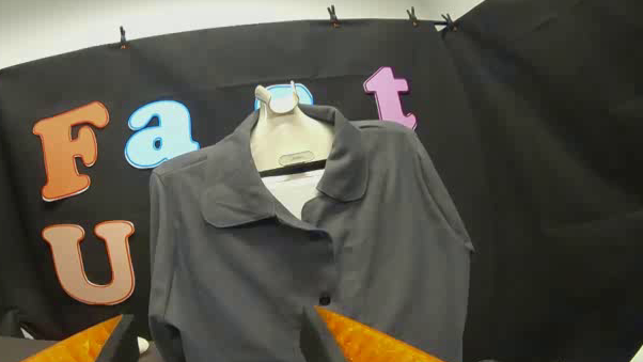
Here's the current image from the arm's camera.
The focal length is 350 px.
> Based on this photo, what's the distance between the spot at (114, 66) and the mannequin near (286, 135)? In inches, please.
37.2
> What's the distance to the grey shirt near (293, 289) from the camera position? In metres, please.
0.441
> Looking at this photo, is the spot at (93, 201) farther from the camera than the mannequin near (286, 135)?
yes
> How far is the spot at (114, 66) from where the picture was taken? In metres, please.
1.042
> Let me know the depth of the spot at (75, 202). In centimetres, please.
94.5
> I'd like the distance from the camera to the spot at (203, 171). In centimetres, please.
47.0
